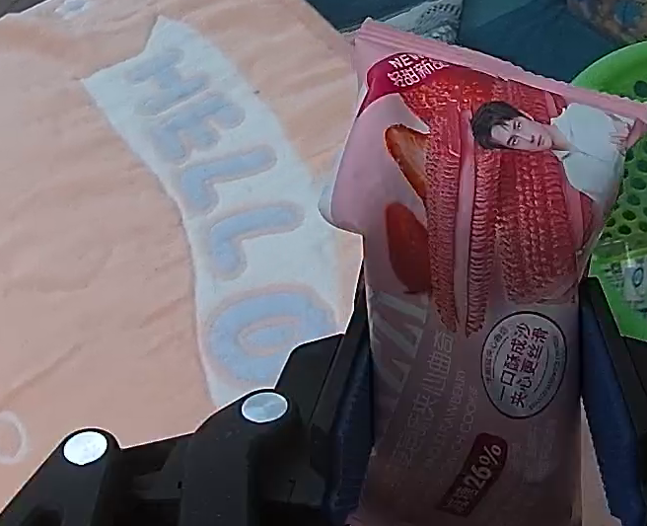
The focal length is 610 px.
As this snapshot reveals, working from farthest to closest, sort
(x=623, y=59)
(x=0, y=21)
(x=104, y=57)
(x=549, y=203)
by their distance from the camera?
(x=0, y=21) > (x=104, y=57) > (x=623, y=59) > (x=549, y=203)

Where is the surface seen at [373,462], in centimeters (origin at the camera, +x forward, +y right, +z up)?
(10.8, 0.8, -3.7)

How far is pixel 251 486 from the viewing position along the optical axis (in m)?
0.072

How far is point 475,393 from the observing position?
0.101 m

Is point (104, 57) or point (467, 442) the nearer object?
point (467, 442)

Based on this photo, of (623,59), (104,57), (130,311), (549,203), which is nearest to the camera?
(549,203)

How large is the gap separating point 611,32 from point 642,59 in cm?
53.9

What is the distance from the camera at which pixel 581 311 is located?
103 millimetres

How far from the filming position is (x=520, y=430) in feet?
0.333

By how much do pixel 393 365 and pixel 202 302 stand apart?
199mm

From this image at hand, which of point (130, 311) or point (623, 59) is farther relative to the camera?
point (623, 59)

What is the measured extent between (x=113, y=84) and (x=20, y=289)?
0.166 m

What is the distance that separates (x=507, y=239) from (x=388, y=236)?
0.020 m

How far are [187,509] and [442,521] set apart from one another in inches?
2.29

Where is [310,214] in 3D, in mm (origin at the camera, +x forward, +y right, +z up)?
(308, -7, 24)

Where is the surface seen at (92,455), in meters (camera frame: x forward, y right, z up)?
(0.078, -0.033, -0.027)

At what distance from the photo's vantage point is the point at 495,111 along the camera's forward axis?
100mm

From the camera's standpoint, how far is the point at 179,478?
8.1cm

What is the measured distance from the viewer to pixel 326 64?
1.221ft

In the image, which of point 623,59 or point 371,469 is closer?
point 371,469

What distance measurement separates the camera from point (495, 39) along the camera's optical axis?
2.683ft

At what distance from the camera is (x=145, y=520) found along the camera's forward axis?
0.078m
